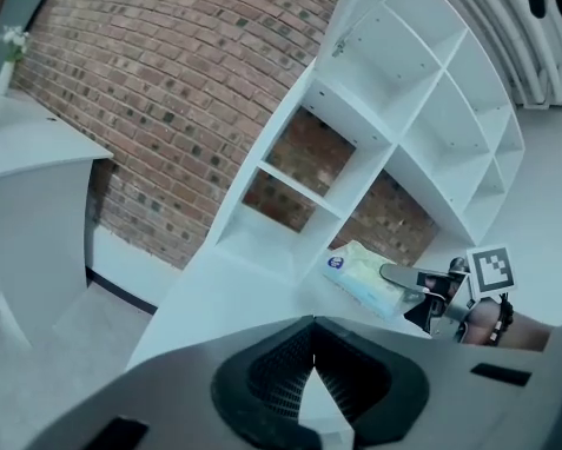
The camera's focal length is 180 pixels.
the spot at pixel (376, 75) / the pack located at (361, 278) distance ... 75.9 cm
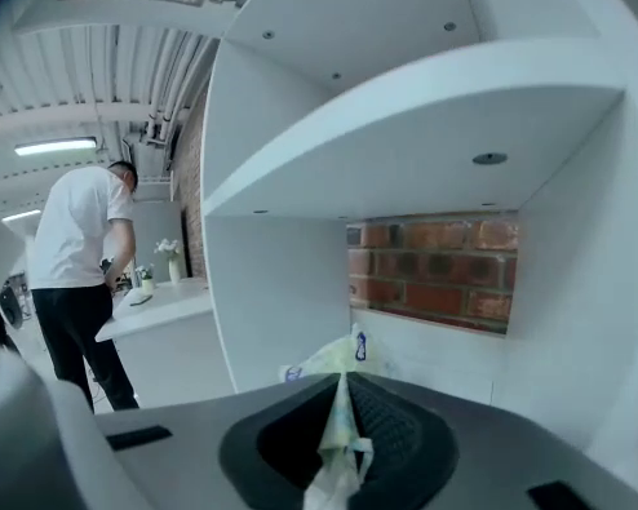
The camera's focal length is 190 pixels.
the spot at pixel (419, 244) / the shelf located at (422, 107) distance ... 33.1 cm
